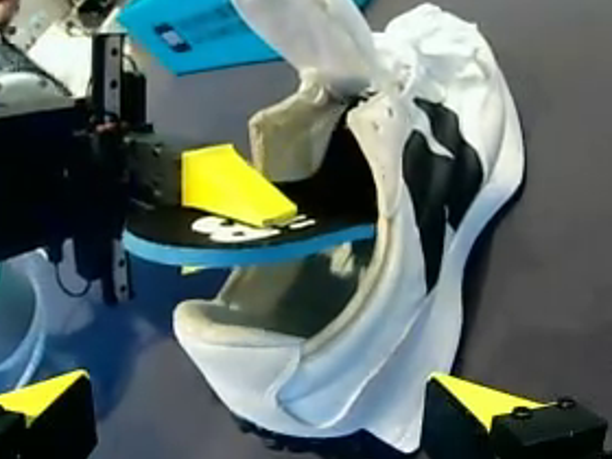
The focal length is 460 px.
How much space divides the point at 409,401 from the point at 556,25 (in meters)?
0.29

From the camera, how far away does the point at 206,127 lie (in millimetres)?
516

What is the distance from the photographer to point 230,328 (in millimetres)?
155

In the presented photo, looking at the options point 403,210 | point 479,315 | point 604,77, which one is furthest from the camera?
point 604,77

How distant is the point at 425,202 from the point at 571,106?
145 millimetres

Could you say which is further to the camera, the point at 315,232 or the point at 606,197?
the point at 606,197

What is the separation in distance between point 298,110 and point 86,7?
7.28 m

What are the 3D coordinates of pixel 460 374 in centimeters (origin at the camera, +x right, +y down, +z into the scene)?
(7.7, 7.2, 21.1)

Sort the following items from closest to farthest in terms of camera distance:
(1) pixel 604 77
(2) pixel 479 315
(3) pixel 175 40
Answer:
1. (2) pixel 479 315
2. (1) pixel 604 77
3. (3) pixel 175 40

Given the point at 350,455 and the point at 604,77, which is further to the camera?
the point at 604,77

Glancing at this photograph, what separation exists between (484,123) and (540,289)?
0.09 metres

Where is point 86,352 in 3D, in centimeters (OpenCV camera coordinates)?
(-21.5, 12.5, 40.8)

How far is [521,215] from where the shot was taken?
23.8 centimetres

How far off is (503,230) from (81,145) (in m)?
0.22

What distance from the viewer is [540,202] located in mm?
234

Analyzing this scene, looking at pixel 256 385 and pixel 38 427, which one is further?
pixel 256 385

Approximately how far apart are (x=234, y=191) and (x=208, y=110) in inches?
16.52

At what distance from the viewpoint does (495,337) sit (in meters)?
0.21

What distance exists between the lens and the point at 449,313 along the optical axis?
0.21m

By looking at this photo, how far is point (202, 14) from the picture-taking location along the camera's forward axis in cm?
49.4

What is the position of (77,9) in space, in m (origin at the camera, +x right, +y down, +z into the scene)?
(-3.405, -3.346, 5.776)

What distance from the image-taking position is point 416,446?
0.19 metres

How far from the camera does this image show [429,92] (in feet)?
0.75
